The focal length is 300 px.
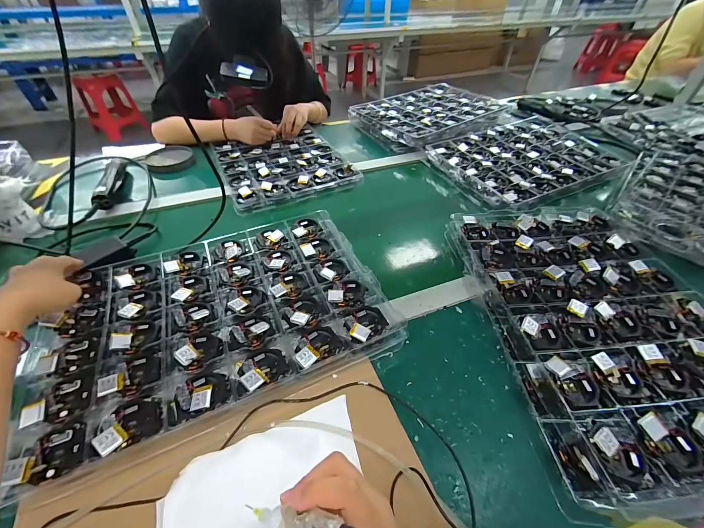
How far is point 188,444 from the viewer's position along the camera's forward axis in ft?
1.02

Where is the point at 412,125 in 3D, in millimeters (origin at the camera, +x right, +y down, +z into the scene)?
(173, -392, 843)

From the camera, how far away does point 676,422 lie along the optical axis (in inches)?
12.19

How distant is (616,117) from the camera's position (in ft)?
3.15

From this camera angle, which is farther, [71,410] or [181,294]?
[181,294]

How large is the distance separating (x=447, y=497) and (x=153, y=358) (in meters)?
0.36

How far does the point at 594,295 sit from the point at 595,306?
0.104 feet

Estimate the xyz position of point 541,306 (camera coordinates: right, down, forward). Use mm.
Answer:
(266, 59, 416)

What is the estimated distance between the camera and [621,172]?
750 mm

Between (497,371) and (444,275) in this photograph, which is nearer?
(497,371)

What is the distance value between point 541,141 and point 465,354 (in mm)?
730

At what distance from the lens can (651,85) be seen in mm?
1339

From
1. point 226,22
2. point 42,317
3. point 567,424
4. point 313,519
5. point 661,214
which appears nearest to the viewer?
point 313,519

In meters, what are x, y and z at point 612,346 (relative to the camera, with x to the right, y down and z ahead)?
(0.331, 0.105, 0.379)

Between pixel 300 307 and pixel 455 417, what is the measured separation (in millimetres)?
238

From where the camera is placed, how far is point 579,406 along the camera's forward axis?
323 mm

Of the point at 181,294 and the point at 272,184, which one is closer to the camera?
the point at 181,294

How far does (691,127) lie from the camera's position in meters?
0.97

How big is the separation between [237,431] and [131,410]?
0.12m

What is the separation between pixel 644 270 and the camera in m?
0.46

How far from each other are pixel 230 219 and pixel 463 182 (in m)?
0.53

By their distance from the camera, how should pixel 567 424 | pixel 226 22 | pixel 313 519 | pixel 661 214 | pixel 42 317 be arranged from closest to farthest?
1. pixel 313 519
2. pixel 567 424
3. pixel 42 317
4. pixel 661 214
5. pixel 226 22

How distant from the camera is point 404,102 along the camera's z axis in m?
1.00
